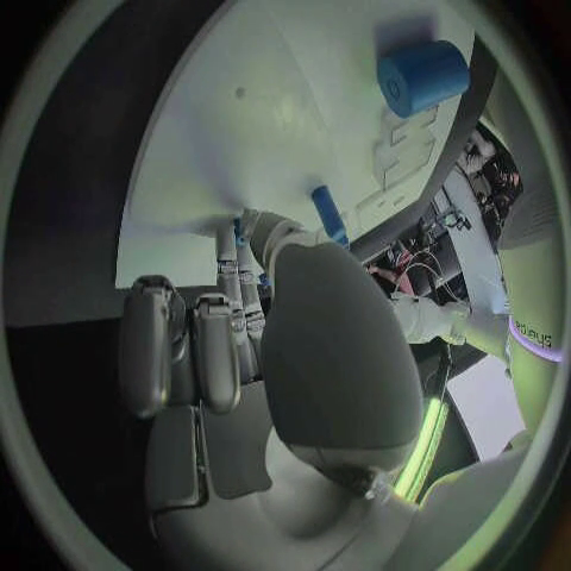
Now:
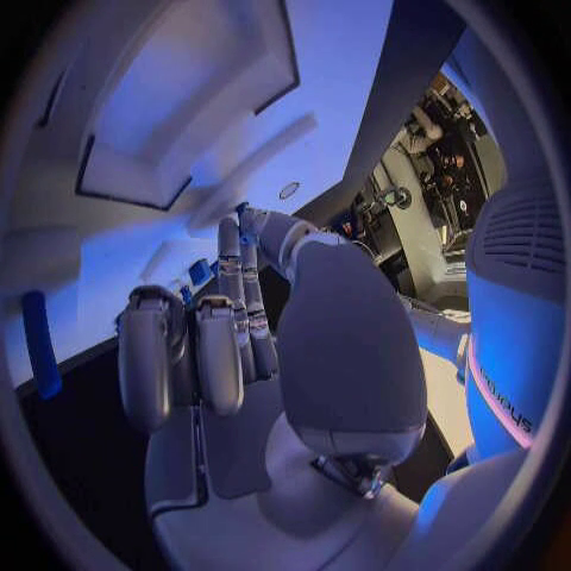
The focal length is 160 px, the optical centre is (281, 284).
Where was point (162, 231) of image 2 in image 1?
[353, 204]
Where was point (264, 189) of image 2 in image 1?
[392, 198]
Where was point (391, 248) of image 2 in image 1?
[452, 270]
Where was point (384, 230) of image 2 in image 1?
[445, 252]
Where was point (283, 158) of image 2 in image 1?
[404, 184]
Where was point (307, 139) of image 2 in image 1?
[414, 176]
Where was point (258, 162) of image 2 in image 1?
[398, 184]
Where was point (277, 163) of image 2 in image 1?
[402, 186]
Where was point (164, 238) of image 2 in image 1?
[350, 209]
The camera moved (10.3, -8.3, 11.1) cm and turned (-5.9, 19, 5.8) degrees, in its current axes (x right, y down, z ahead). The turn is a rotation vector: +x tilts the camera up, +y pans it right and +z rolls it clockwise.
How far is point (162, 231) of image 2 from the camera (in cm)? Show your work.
Same point in image 1: (353, 204)
Lens distortion: too large to triangulate
Depth by eye ≈ 9.0 cm
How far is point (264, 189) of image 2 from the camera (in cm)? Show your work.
Same point in image 1: (392, 198)
Lens distortion: too large to triangulate
Depth by eye ≈ 12.3 cm
